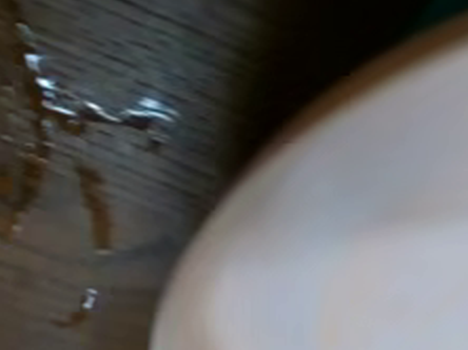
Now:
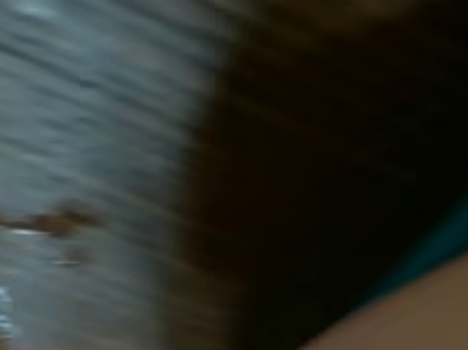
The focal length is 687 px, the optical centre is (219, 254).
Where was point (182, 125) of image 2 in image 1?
[221, 43]
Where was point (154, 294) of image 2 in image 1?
[209, 173]
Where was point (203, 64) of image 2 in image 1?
[232, 0]
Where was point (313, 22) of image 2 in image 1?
out of view
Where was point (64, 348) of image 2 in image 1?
[147, 221]
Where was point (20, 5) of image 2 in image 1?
out of view
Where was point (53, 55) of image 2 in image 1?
out of view
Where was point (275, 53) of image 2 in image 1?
out of view
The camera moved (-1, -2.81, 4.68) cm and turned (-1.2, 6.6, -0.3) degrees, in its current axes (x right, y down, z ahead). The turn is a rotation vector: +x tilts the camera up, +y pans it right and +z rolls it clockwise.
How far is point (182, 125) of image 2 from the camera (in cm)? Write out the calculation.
In image 1: (221, 43)
Lens distortion: small
With the camera's turn undone = (221, 43) rotated by (1.2, -6.6, 0.3) degrees = (142, 26)
Parallax in y = 26 − 125 = -99 px
Pixels from centre = 26 − 254 = -228 px
Depth = (focal length × move down − pixels from centre × move ahead) / parallax = (687 × (-2.81) − (-228) × 4.68) / (-99) = (-1930.47 − (-1067.04)) / (-99) = -863.43 / (-99) = 8.7 cm
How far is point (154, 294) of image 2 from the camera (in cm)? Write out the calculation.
In image 1: (209, 173)
Lens distortion: small
With the camera's turn undone = (209, 173) rotated by (1.2, -6.6, 0.3) degrees = (130, 157)
Parallax in y = 157 − 294 = -137 px
Pixels from centre = 157 − 254 = -97 px
Depth = (focal length × move down − pixels from centre × move ahead) / parallax = (687 × (-2.81) − (-97) × 4.68) / (-137) = (-1930.47 − (-453.96)) / (-137) = -1476.51 / (-137) = 10.8 cm
